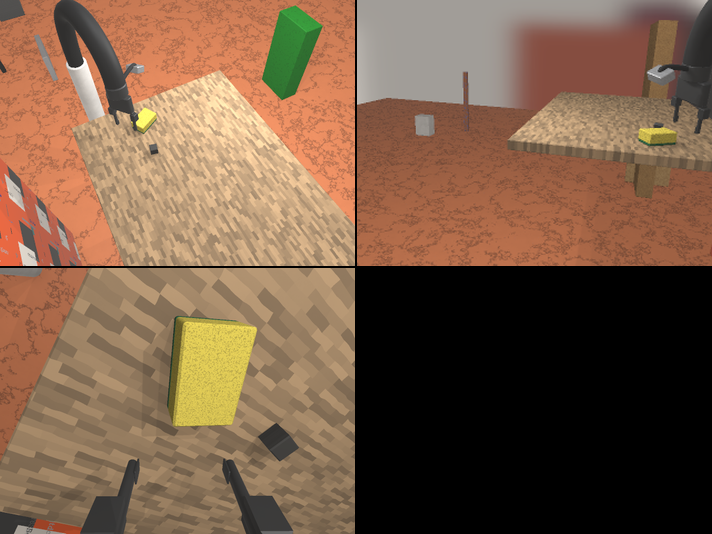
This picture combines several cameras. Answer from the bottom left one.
Which one is closer to the lens, the block at pixel column 279, row 442 or the sponge at pixel column 207, row 370, in this image? -> sponge
Is the spot at pixel column 24, row 370 more remote from the camera than the spot at pixel column 215, row 489? -> Yes
The spot at pixel column 198, row 489 — depth? (Unit: mm) -> 282
what is distance of the spot at pixel column 312, row 325 to the camera
(Unit: mm) -> 201
camera-to-spot at pixel column 162, row 503 minus camera-to-spot at pixel column 250, row 296? (Unit: mm) -> 105
From where this photo was taken, how far away is the spot at pixel column 16, row 523? (Unit: mm) -> 469
The spot at pixel column 312, row 325 to the block at pixel column 279, row 442, how far? (Unit: mm) -> 121
